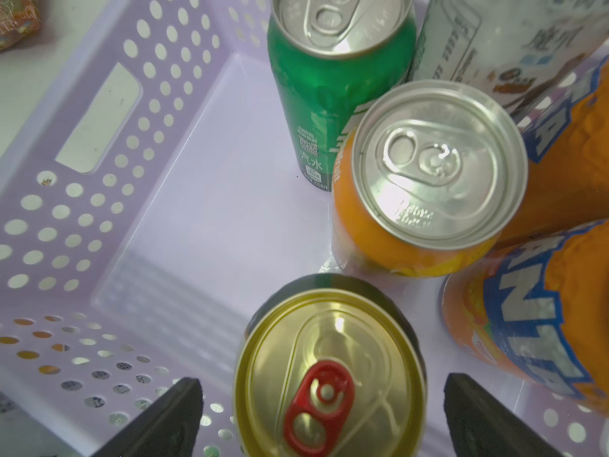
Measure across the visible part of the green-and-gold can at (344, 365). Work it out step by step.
True span ≈ 5.6 cm
Opposite edges: (237, 365), (424, 365)
Apparent span = 424 − 237 = 187 px
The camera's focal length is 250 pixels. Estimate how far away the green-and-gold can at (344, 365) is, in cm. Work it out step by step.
Distance = focal length × true span / apparent span = 250 × 5.6 / 187 = 7.5 cm
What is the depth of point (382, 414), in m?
0.074
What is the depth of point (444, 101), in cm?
8.3
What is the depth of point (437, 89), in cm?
8.4
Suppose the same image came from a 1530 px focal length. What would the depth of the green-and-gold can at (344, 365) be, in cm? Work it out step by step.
Distance = focal length × true span / apparent span = 1530 × 5.6 / 187 = 45.8 cm
